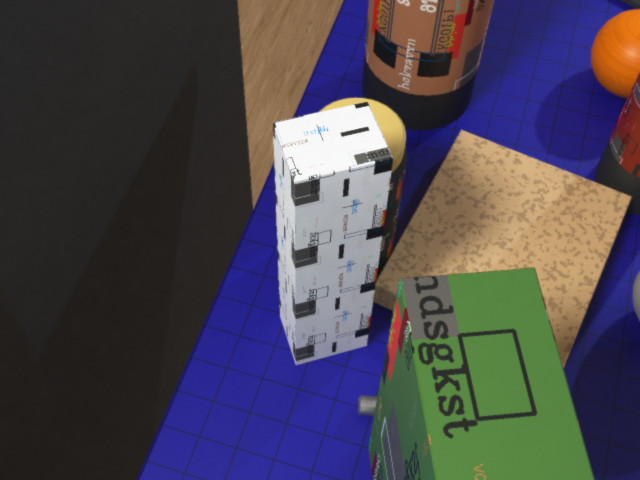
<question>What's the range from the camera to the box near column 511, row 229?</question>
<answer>61.0cm</answer>
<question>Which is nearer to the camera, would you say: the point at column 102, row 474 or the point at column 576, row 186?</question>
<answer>The point at column 576, row 186</answer>
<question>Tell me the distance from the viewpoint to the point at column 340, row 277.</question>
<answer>49.8cm</answer>
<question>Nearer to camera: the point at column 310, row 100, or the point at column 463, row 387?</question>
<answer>The point at column 463, row 387</answer>
